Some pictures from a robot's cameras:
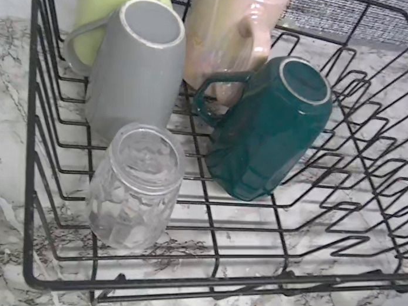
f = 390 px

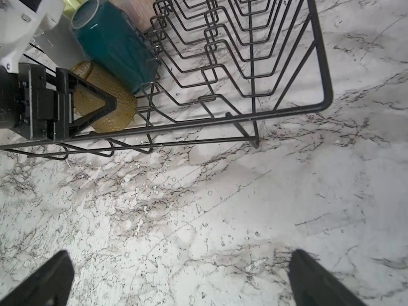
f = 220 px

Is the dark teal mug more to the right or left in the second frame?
left
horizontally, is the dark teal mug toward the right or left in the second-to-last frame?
right
